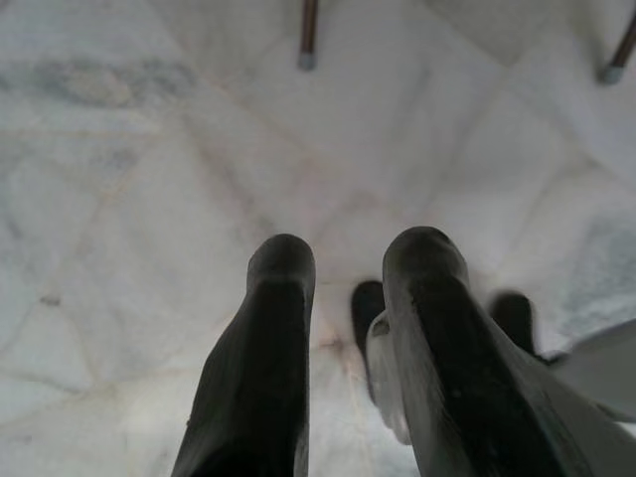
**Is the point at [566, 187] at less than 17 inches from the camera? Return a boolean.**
False

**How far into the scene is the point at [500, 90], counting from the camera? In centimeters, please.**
Approximately 59.8 centimeters

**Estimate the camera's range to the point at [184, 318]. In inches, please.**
Approximately 23.7 inches

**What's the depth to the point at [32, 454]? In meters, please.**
Approximately 0.601 meters

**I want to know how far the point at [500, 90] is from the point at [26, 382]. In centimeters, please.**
Approximately 84.3 centimeters

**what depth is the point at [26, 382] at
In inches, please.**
Approximately 23.8 inches

